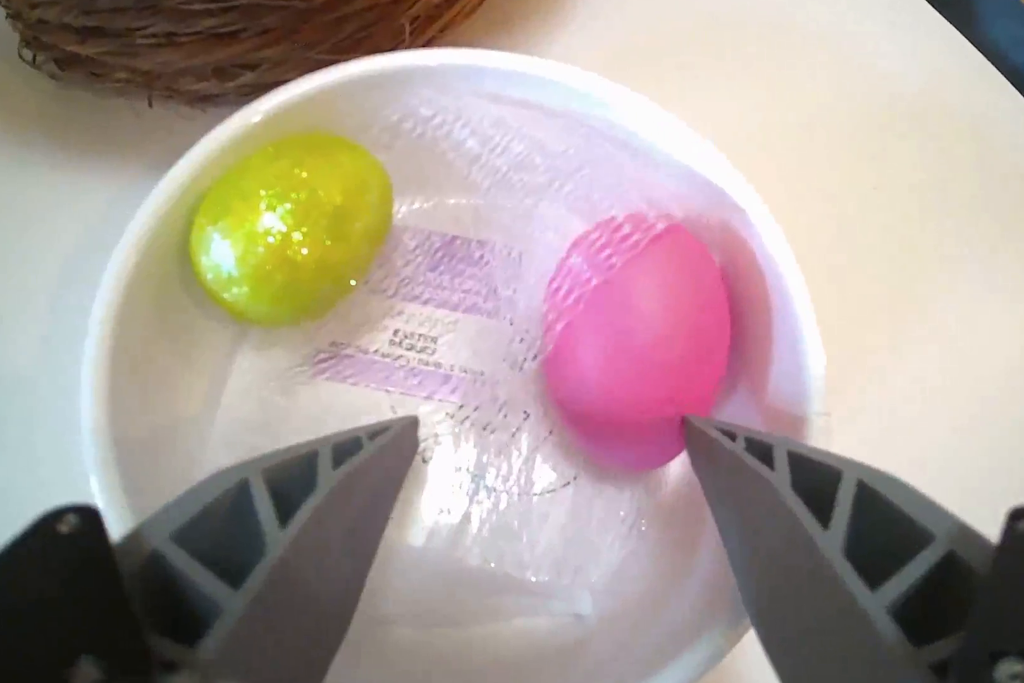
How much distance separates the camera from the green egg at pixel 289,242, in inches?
roughly 4.5 inches

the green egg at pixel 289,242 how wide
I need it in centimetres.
roughly 4.3 centimetres

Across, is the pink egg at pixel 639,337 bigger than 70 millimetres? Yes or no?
no

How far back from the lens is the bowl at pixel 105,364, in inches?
roughly 3.9 inches

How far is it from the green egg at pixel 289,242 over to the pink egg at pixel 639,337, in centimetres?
roughly 7.1 centimetres

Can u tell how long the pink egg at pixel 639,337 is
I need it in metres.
roughly 0.058 metres

